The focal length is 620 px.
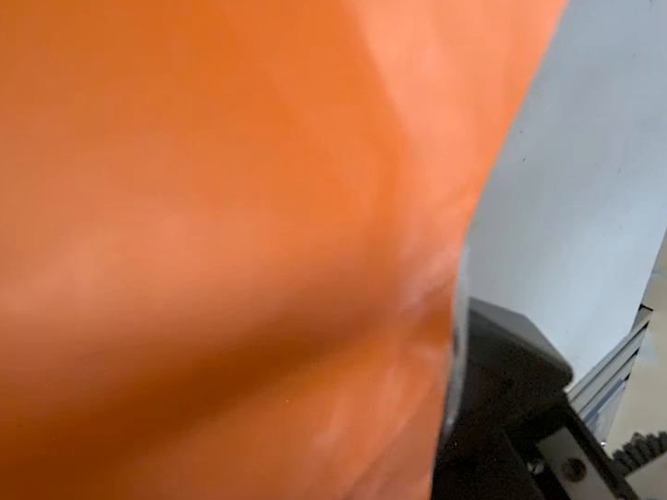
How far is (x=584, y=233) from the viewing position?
0.37 m

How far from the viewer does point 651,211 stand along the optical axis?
46.4 cm

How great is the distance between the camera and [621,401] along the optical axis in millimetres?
654

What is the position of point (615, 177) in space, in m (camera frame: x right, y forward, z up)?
(0.166, 0.376, 0.039)

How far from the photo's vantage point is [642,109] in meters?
0.37

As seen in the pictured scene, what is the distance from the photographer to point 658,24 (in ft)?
1.12

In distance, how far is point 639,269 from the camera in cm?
49.9

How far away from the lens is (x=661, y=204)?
48.1 cm

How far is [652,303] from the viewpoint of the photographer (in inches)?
24.08

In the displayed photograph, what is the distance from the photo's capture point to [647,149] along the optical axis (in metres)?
0.40
